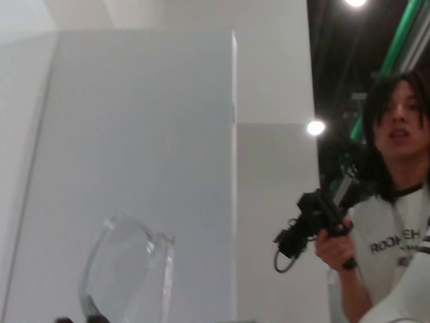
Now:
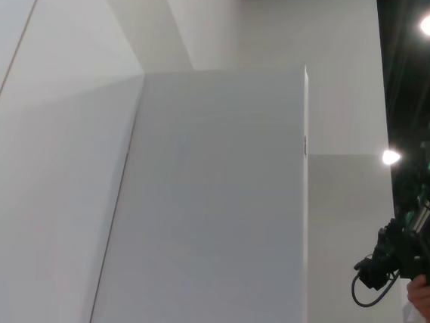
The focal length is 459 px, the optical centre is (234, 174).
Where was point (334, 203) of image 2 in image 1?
[262, 171]
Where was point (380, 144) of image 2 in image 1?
[306, 114]
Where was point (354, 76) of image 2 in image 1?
[282, 45]
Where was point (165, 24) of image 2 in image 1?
out of view
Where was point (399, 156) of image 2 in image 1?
[324, 126]
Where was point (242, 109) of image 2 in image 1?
[168, 72]
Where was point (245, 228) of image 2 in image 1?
[172, 197]
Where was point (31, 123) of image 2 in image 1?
out of view
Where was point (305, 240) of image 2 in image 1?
[234, 207]
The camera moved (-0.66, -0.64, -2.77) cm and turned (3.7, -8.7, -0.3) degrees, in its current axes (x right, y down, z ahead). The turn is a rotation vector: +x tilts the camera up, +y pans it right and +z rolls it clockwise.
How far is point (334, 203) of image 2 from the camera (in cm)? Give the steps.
Match in image 1: (262, 171)
Lens distortion: small
Without the rotation = (262, 171) rotated by (-3.7, 8.7, 0.3) degrees = (333, 201)
Disparity in y = 201 - 203 = -2 px, too small to triangulate
Depth: about 198.0 cm
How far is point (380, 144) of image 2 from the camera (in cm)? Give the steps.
Match in image 1: (306, 114)
Lens distortion: small
Without the rotation = (306, 114) rotated by (-3.7, 8.7, 0.3) degrees = (379, 143)
Disparity in x = 379 - 380 = -1 px, too small to triangulate
Depth: about 208.0 cm
